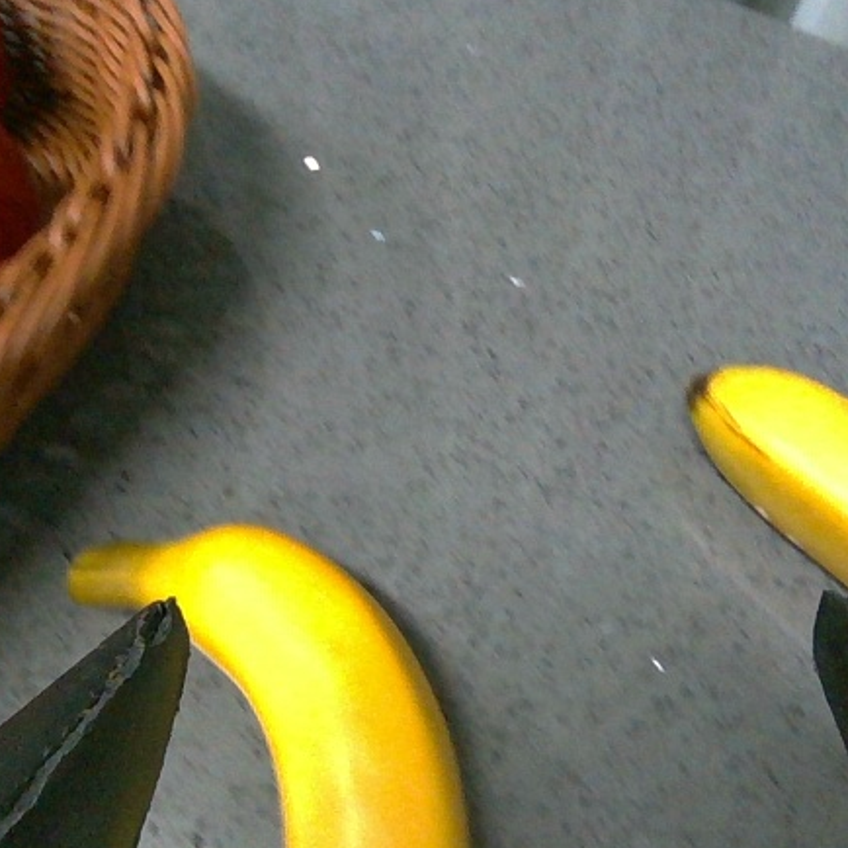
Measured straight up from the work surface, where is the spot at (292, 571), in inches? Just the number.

1.3

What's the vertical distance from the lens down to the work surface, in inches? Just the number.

8.1

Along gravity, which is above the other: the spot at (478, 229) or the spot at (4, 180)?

spot at (4, 180)

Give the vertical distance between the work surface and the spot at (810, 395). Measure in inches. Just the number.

1.4

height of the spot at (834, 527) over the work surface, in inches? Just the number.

1.0

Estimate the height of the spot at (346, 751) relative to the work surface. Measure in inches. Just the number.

1.5

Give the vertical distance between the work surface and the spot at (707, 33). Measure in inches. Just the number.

0.0

